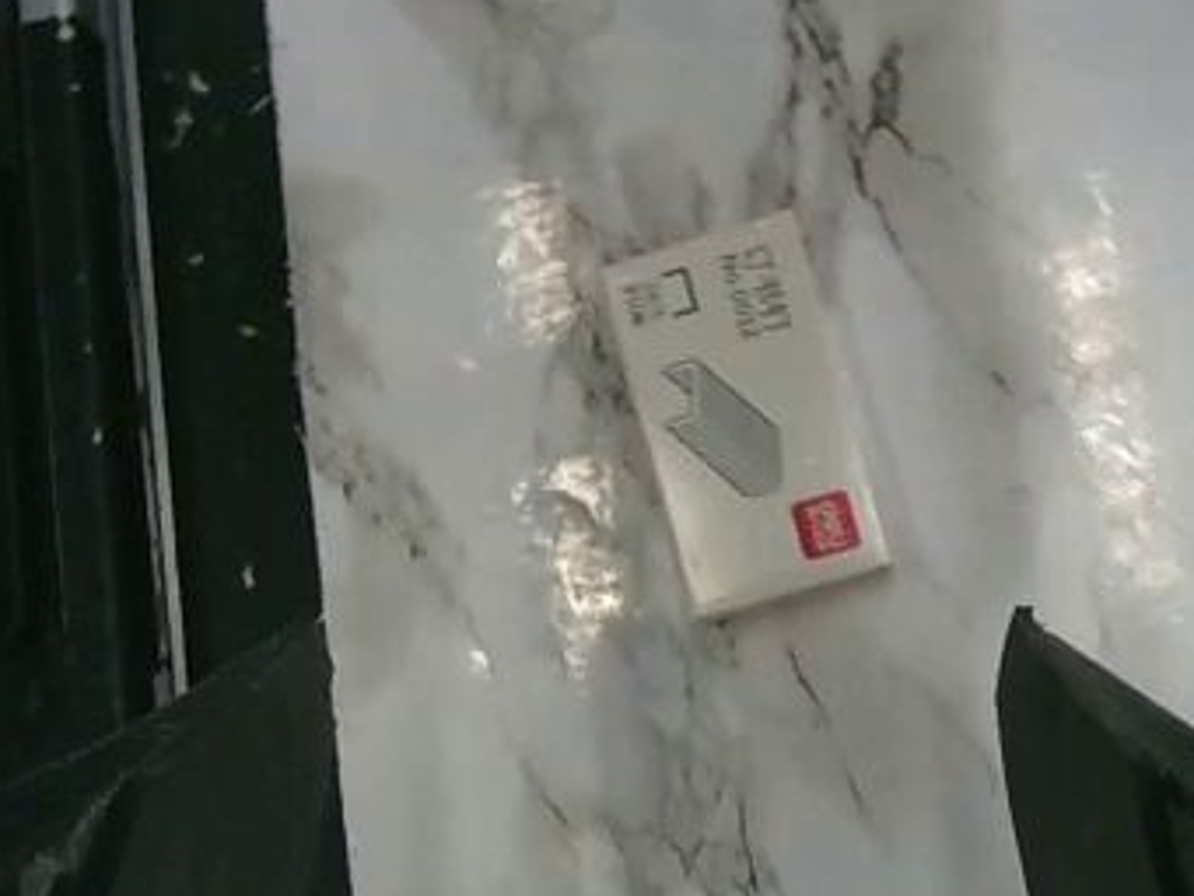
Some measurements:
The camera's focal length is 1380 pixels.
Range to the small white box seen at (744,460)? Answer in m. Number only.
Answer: 0.199
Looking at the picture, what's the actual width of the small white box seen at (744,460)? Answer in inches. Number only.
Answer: 1.1
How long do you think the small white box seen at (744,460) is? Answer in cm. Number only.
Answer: 5.3
